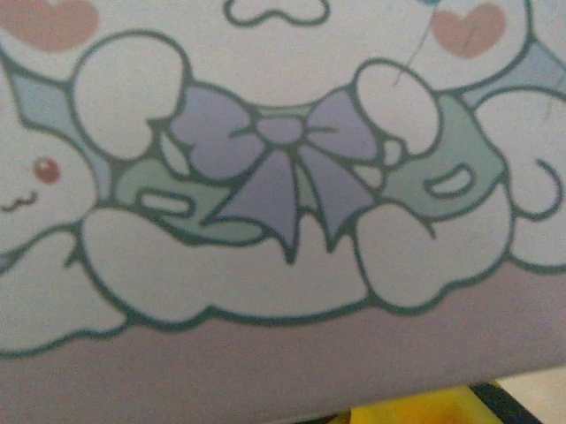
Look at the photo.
Q: Can you tell me which is farther away, the spot at pixel (276, 64) or the spot at pixel (523, 385)?
Options: the spot at pixel (276, 64) | the spot at pixel (523, 385)
A: the spot at pixel (523, 385)
Q: Tell me how far into the scene the spot at pixel (74, 18) sits, measured from the camera.
Options: 1.2 centimetres | 3.3 centimetres | 2.0 centimetres
A: 3.3 centimetres
Q: Quick one: depth of the spot at pixel (222, 102)?
Options: 3.5 centimetres | 2.3 centimetres
A: 3.5 centimetres
Q: how far away is the spot at pixel (276, 45) from the camera in this shot
Options: 3.5 centimetres | 6.8 centimetres
A: 3.5 centimetres
Q: Depth to the spot at pixel (295, 83), please.
Options: 14.3 centimetres | 3.6 centimetres | 7.1 centimetres
A: 3.6 centimetres
Q: Please report the distance between the lens and the spot at pixel (230, 41).
Options: 5.2 centimetres | 3.4 centimetres | 2.3 centimetres | 1.5 centimetres
A: 3.4 centimetres
Q: how far is it the spot at pixel (276, 64) to the spot at pixel (74, 18)
A: 2.0 centimetres
